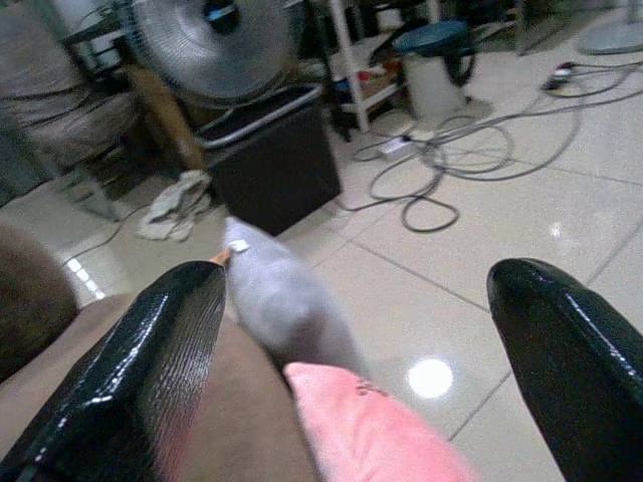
<question>How far away does point (33, 348) sit from the point where this was shot? Roughly is fine.</question>
<answer>About 568 millimeters.</answer>
<question>What distance is point (414, 203) from the camera at? Roughly is fine.</question>
<answer>About 1186 millimeters.</answer>
<question>What's the camera's distance to point (364, 212)? Roughly is fine.</question>
<answer>About 1224 millimeters.</answer>
<question>Is it point (188, 72) or point (527, 350) that's closer to the camera?</question>
<answer>Point (527, 350).</answer>
